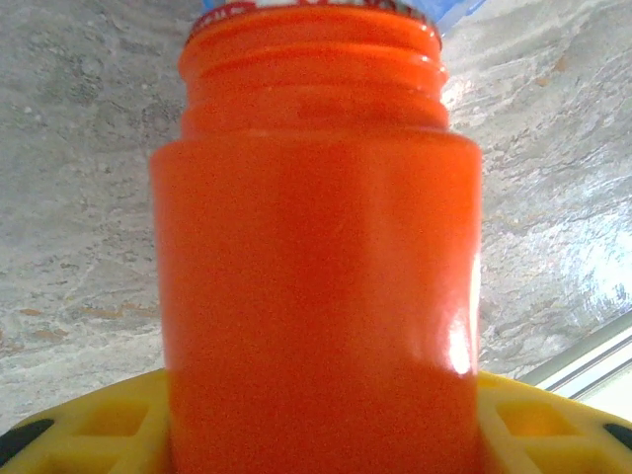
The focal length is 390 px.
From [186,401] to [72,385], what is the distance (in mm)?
101

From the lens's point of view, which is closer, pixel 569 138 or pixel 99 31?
pixel 99 31

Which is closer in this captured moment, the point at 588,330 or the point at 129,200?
the point at 129,200

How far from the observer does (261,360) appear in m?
0.053

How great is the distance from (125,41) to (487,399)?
0.352 feet

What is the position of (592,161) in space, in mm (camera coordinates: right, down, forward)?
(111, -31, 156)

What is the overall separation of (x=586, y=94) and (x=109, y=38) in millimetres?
152

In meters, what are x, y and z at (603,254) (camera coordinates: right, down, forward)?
(0.141, 0.008, 0.191)

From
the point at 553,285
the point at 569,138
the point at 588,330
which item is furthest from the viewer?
the point at 588,330

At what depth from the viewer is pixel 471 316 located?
6.1 centimetres

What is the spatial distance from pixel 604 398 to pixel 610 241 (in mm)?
164

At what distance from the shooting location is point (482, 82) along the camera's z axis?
0.402ft

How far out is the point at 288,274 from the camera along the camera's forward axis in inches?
2.03

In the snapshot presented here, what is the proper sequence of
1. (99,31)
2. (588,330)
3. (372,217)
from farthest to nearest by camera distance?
(588,330) > (99,31) > (372,217)

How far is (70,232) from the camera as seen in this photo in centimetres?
10.6

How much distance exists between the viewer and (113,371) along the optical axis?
5.26 inches

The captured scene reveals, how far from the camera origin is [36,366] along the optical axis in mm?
123

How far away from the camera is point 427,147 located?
0.175 feet

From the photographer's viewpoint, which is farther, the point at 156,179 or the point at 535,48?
the point at 535,48

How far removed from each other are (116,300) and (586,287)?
21.8 cm

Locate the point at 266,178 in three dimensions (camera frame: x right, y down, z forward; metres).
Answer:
(-0.007, -0.008, 0.050)

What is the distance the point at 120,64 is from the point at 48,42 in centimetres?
1.4

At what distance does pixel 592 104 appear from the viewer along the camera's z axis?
0.141 metres
